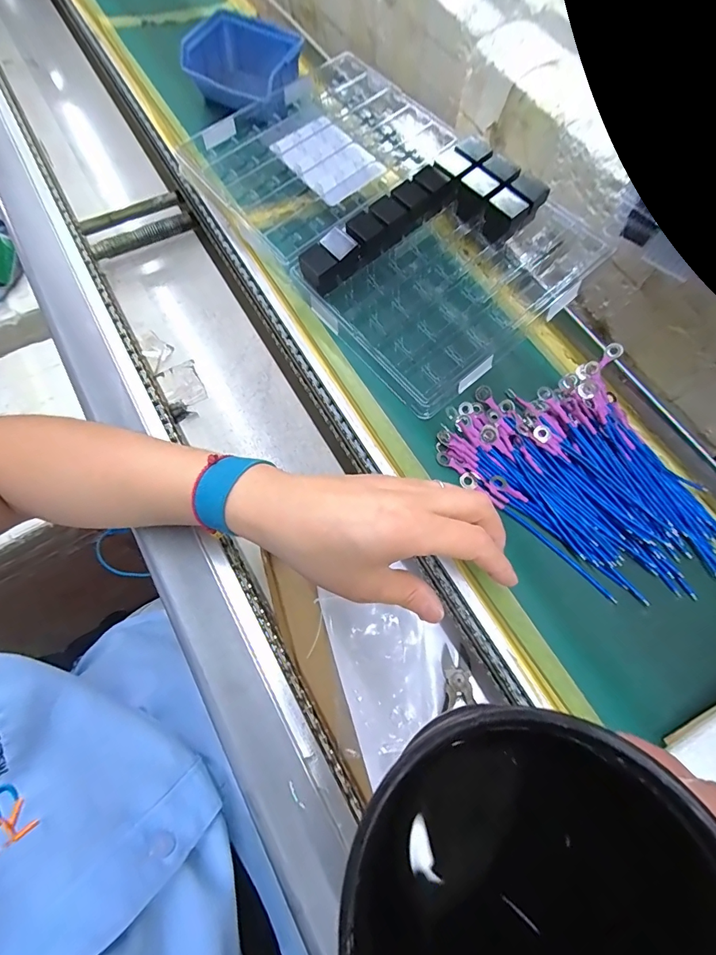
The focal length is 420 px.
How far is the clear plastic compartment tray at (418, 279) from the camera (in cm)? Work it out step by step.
Opposite edges: (222, 119), (481, 380)
Real span ≈ 32.6 cm
Apparent span = sqrt((481 - 222)^2 + (380 - 119)^2) = 368 px
Depth = focal length * real span / apparent span = 420 * 32.6 / 368 = 37.2 cm
